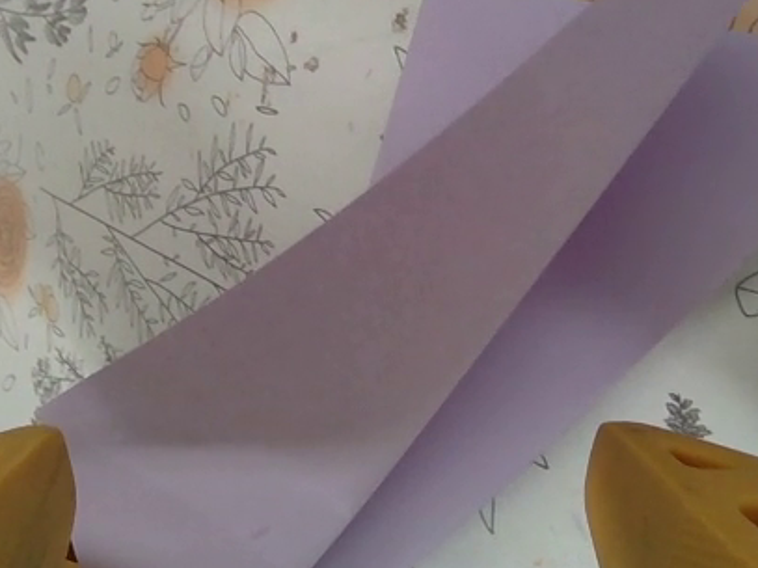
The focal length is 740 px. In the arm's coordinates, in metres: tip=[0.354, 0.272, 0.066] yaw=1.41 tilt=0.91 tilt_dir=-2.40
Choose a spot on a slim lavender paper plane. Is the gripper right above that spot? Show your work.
Slim lavender paper plane: pixel (246, 479)
Where the gripper would land: (400, 439)
Gap right in the image ≈ -0.022 m
Gap up in the image ≈ -0.009 m
Image right, in the arm's axes = (cos(yaw), sin(yaw)) = (cos(1.41), sin(1.41)) = (0.160, 0.987)
Image up, in the arm's axes = (-sin(yaw), cos(yaw)) = (-0.987, 0.160)
Move = gap right × image right + gap up × image up = -0.022 × (0.160, 0.987) + (-0.009) × (-0.987, 0.160) = (0.005, -0.023) m
Goal = tip + move = (0.354, 0.272) + (0.005, -0.023) = (0.359, 0.249) m
Distance to move = √(0.005² + (-0.023)²) = 0.024 m
Lined up (within 0.02 m)? 0.024 ≥ 0.02, so no
